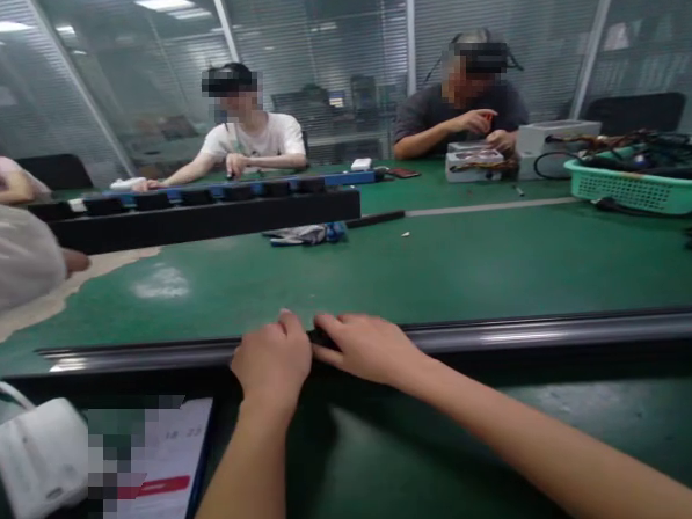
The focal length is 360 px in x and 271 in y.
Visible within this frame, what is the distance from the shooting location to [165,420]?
1.151 feet

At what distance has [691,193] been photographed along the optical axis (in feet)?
2.348

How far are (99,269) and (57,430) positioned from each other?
1.796 feet

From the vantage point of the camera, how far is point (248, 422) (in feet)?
0.901

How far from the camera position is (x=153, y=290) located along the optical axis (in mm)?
662

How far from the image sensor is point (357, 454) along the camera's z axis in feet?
1.041

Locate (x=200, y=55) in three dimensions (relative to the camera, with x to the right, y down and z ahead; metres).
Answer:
(-2.312, -4.283, 6.124)

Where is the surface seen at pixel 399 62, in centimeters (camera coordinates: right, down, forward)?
(67.3, -324.9, 479.0)

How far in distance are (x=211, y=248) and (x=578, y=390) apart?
2.506 ft

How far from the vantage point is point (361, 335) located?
337mm

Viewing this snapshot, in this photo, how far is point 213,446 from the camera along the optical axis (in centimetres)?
32.4

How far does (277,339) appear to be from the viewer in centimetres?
33.8

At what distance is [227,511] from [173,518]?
67 mm

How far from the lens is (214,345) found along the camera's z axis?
1.530 feet

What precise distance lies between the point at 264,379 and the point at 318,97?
170.64 inches

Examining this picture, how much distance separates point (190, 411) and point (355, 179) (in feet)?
3.500

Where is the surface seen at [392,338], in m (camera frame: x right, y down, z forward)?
(0.044, 0.100, 0.334)
